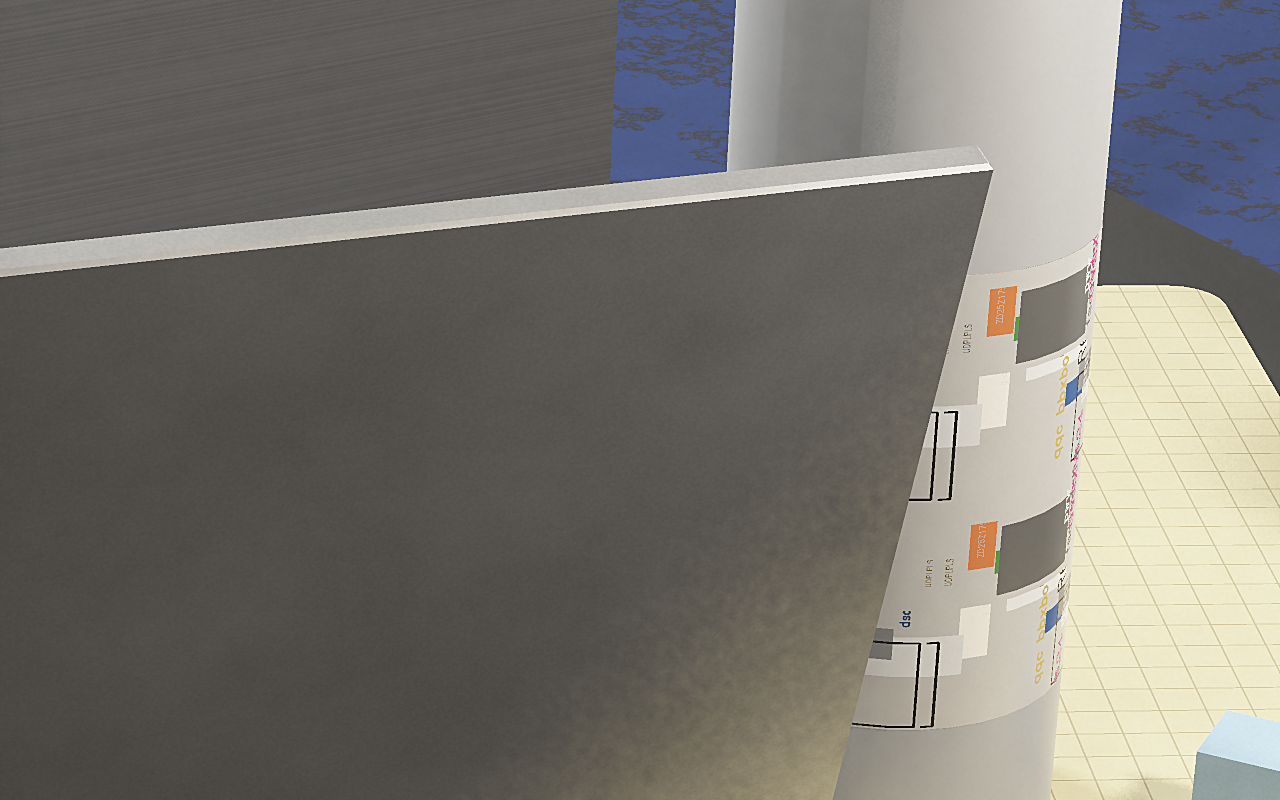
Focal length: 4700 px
From the viewpoint of this photo, point (1105, 277) is 1.48 metres away.
From the camera's viewpoint, the closer of point (1110, 196) and point (306, 636) is point (306, 636).
The z-distance from the camera to point (707, 163) is 3.92 metres.
In this image, the depth of point (463, 685) is roughly 1.00 metres.
Along the camera's viewing axis, point (300, 734) is 0.99 metres out.
